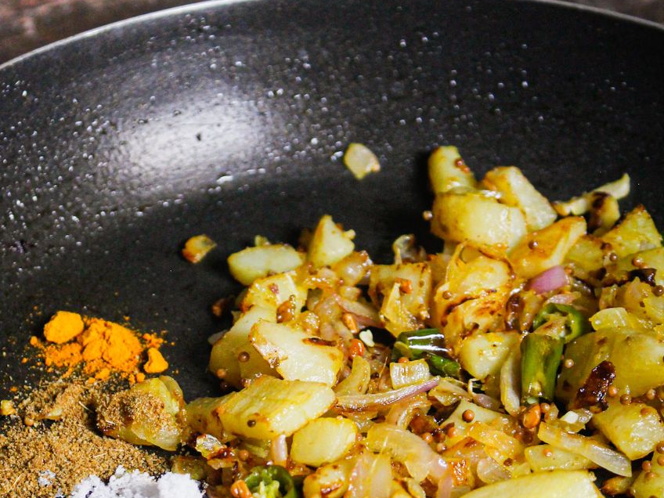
Query: Find the depth of pixel (77, 331).
Result: 38.0 centimetres or so.
Query: Depth of the turmeric powder located at (94, 346) from the viewer?
Result: The depth is 37.4 centimetres.
Query: Which of the two, pixel (431, 71) or the brown spice powder located at (41, 453), is further from the camera?
Result: It's pixel (431, 71).
Query: Is it pixel (19, 153) or pixel (608, 338) that's closer to the camera?
Result: The closer one is pixel (608, 338).
Query: Estimate, in the real 3D scene, the distance from the brown spice powder located at (41, 453) to the turmeric powder located at (94, 346).
Result: 3.3 centimetres or so.
